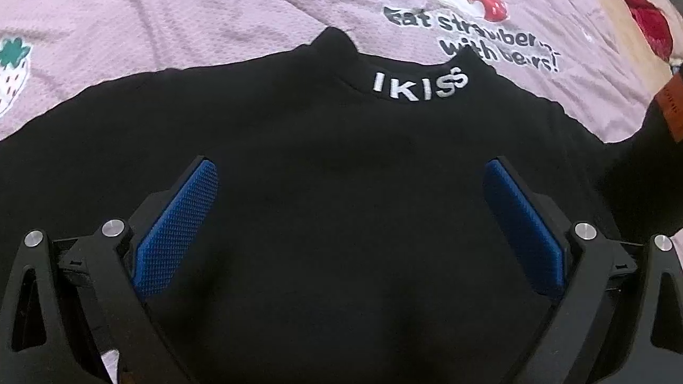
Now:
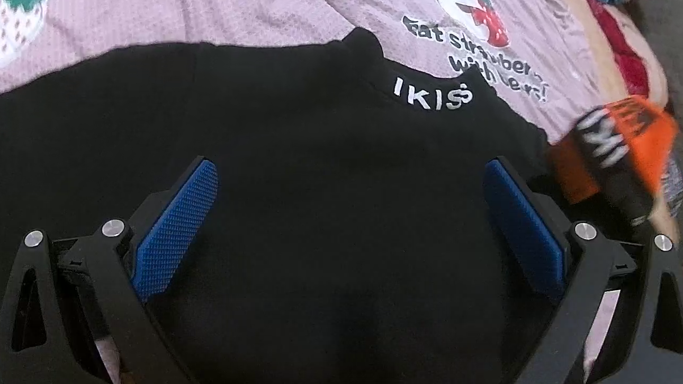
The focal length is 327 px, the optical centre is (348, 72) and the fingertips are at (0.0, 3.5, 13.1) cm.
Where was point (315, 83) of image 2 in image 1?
[284, 91]
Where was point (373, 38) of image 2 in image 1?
[344, 37]
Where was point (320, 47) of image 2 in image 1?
[287, 55]
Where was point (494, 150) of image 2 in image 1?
[497, 136]
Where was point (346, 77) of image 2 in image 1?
[318, 78]
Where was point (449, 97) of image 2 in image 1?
[439, 84]
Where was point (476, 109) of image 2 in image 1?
[473, 93]
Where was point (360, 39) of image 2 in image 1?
[331, 39]
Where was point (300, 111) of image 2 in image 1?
[269, 122]
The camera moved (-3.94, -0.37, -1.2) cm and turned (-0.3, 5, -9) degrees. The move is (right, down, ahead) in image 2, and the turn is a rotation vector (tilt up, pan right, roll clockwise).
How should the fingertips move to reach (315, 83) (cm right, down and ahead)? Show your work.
Match in image 1: (284, 91)
Lens distortion: small
Without the rotation = (284, 91) rotated by (0.3, -5, 9) degrees = (252, 77)
Parallax in x = 252 − 315 = -63 px
Pixels from centre = 252 − 348 = -96 px
Depth = (focal length × move right − pixels from centre × move ahead) / parallax = (327 × (-3.94) − (-96) × (-1.2)) / (-63) = (-1288.38 − 115.2) / (-63) = -1403.58 / (-63) = 22.3 cm
Right of the camera = (x − centre x) × depth / focal length = (315 − 348) × 22.3 / 327 = -2.3 cm
Down from the camera = (y − centre y) × depth / focal length = (83 − 72) × 22.3 / 327 = 0.8 cm
From the fingertips = (right, down, depth) − fingertips = (-2.3, 0.8, 22.3) − (0.0, 3.5, 13.1) = (-2.3, -2.7, 9.2) cm
If I closed now, would that point be between the fingertips? no
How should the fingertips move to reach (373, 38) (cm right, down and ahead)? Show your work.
Match in image 1: (344, 37)
Lens distortion: small
Without the rotation = (344, 37) rotated by (0.3, -5, 9) degrees = (321, 33)
Parallax in x = 321 − 373 = -52 px
Pixels from centre = 321 − 348 = -27 px
Depth = (focal length × move right − pixels from centre × move ahead) / parallax = (327 × (-3.94) − (-27) × (-1.2)) / (-52) = (-1288.38 − 32.4) / (-52) = -1320.78 / (-52) = 25.4 cm
Right of the camera = (x − centre x) × depth / focal length = (373 − 348) × 25.4 / 327 = 1.9 cm
Down from the camera = (y − centre y) × depth / focal length = (38 − 72) × 25.4 / 327 = -2.6 cm
From the fingertips = (right, down, depth) − fingertips = (1.9, -2.6, 25.4) − (0.0, 3.5, 13.1) = (1.9, -6.1, 12.3) cm
If I closed now, would that point be between the fingertips? no
